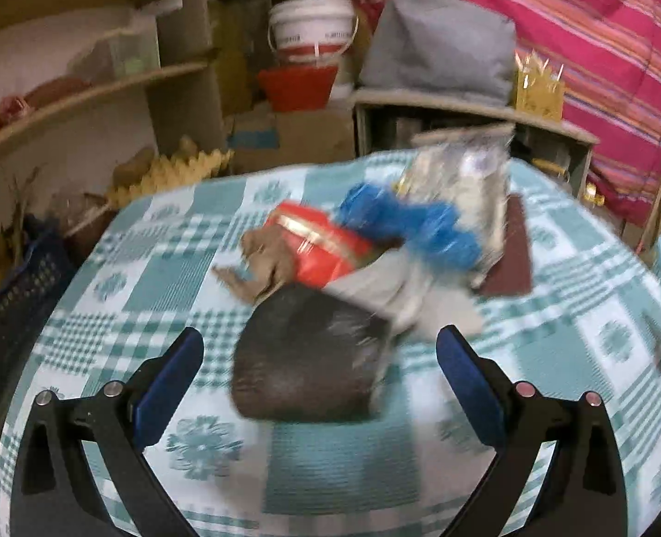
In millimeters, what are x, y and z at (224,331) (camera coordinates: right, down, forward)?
(-79, 48, 199)

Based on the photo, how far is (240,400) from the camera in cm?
12.9

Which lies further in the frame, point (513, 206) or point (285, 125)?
point (285, 125)

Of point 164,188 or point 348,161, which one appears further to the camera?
point 348,161

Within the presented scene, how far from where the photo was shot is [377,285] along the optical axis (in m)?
0.187

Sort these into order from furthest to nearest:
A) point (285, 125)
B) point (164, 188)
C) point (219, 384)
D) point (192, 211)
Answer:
point (285, 125)
point (164, 188)
point (192, 211)
point (219, 384)

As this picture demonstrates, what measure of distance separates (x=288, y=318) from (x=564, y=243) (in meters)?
0.313

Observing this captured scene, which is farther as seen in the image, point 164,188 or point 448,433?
point 164,188

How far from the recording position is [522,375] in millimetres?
150

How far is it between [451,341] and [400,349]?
85 mm

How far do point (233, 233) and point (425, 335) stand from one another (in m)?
0.224

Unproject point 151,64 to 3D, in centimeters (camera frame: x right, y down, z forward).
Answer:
(-40.3, -45.5, 42.4)

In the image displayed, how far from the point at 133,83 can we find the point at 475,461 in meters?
0.693

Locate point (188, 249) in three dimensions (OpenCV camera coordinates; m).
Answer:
(-0.152, -0.018, 0.280)

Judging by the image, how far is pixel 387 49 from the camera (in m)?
0.697

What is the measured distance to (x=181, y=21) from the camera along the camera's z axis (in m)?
0.446

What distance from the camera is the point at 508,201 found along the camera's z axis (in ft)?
0.652

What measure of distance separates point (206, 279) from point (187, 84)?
0.657m

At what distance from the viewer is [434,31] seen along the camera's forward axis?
55.2 cm

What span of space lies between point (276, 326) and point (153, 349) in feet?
0.395

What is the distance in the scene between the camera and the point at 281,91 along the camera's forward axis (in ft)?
2.096

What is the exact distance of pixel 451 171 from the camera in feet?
0.686

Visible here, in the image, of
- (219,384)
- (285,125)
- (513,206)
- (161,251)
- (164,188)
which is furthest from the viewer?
(285,125)
